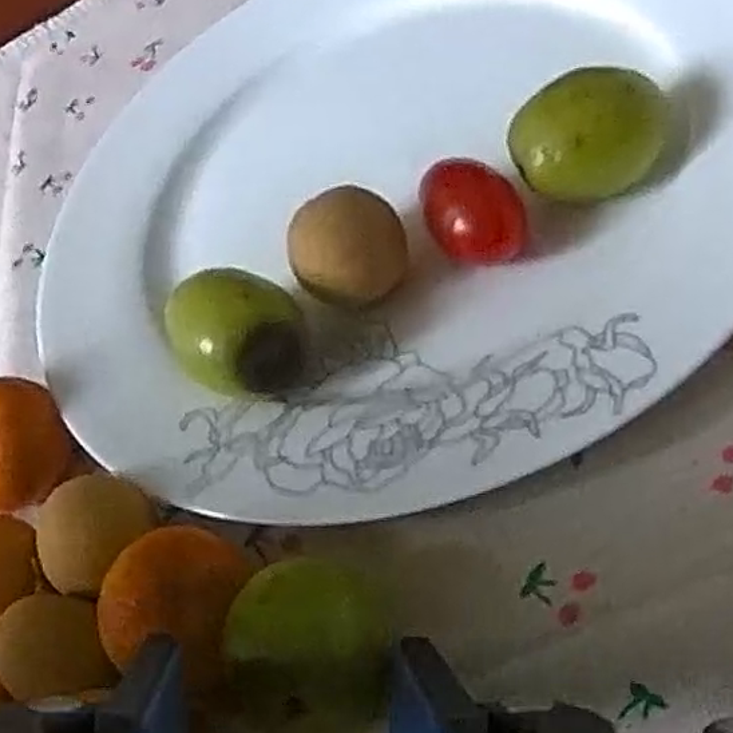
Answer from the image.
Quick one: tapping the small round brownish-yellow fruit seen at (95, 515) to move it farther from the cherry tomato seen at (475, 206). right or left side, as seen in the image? right
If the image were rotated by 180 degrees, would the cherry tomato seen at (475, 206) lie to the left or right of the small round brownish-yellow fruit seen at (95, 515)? left
